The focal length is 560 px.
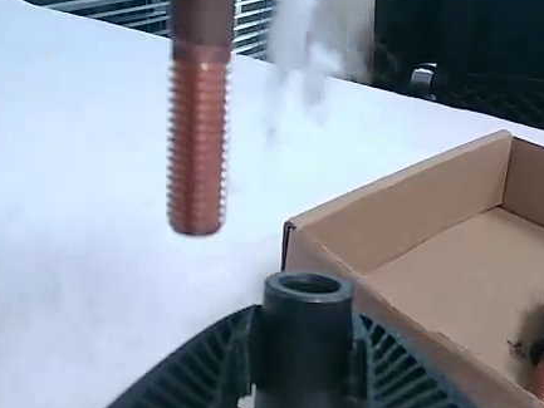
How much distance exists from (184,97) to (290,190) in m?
0.232

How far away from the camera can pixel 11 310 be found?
0.232 meters

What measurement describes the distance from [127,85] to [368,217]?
11.91 inches

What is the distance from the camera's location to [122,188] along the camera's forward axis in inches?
12.75

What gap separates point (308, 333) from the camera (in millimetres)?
118

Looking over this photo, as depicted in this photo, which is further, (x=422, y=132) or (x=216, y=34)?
(x=422, y=132)

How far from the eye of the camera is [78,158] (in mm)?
356

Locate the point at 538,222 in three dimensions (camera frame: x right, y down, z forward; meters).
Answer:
(0.146, 0.010, 0.300)

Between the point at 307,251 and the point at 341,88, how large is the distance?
0.324m

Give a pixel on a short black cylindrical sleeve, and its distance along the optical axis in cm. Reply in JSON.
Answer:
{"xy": [303, 364], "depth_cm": 11.9}

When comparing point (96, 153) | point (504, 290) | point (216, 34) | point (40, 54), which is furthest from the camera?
point (40, 54)

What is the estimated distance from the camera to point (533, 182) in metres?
0.298

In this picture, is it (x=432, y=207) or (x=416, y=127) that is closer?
(x=432, y=207)

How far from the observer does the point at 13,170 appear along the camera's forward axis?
13.39 inches

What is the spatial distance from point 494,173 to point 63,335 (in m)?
0.225

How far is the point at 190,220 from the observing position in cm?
10.8

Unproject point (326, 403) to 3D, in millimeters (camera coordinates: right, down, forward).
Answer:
(12, 44, 122)

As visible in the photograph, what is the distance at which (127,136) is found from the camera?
15.43 inches
